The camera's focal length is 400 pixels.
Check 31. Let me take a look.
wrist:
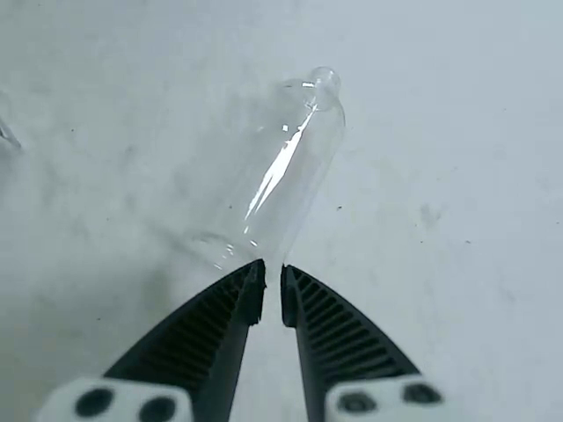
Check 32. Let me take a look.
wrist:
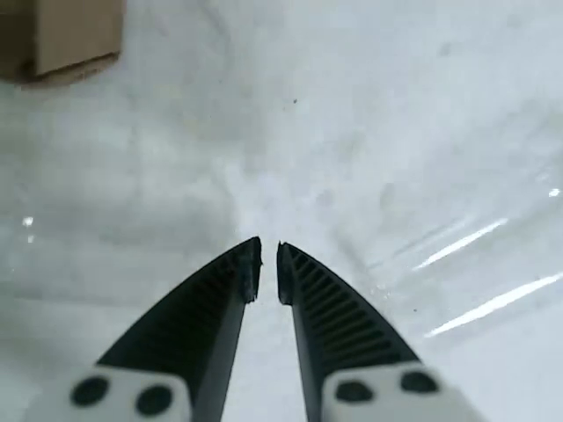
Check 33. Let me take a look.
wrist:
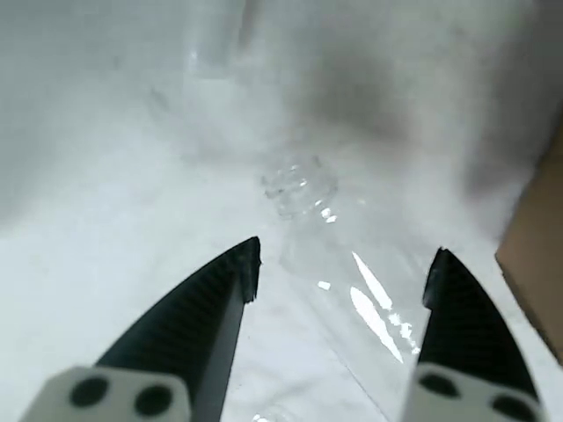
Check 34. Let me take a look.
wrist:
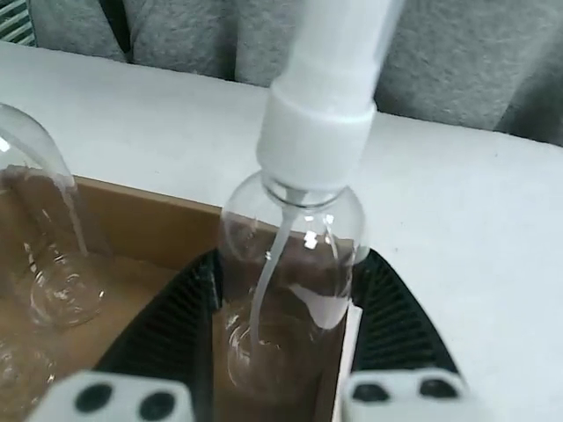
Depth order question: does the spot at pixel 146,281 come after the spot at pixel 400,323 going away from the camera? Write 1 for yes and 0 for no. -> 1
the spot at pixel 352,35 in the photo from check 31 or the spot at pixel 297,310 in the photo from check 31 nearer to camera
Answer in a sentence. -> Comparing the spot at pixel 352,35 in the photo from check 31 and the spot at pixel 297,310 in the photo from check 31, the smaller distance from the camera belongs to the spot at pixel 297,310 in the photo from check 31.
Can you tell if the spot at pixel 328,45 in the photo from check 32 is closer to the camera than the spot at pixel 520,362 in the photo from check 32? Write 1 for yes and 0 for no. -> 1
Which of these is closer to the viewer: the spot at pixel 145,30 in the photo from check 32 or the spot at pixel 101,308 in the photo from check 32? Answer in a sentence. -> The nearer to the camera, of the spot at pixel 145,30 in the photo from check 32 and the spot at pixel 101,308 in the photo from check 32, is the spot at pixel 145,30 in the photo from check 32.
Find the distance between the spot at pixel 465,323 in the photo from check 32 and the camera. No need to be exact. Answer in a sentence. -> The scene depth at the spot at pixel 465,323 in the photo from check 32 is 7 inches.
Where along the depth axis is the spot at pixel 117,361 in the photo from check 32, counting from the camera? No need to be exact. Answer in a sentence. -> The scene depth at the spot at pixel 117,361 in the photo from check 32 is 3 inches.
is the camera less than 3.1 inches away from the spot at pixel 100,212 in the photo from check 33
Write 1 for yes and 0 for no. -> 0
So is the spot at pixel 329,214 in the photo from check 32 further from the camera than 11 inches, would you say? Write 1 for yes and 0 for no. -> 0
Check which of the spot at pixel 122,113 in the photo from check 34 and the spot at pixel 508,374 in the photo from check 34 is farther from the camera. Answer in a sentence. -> Between the spot at pixel 122,113 in the photo from check 34 and the spot at pixel 508,374 in the photo from check 34, the one lying at greater depth is the spot at pixel 122,113 in the photo from check 34.
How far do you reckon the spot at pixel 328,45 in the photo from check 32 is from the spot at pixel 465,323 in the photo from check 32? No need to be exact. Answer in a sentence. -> Measured in 3D, the distance from the spot at pixel 328,45 in the photo from check 32 to the spot at pixel 465,323 in the photo from check 32 is 6 inches.
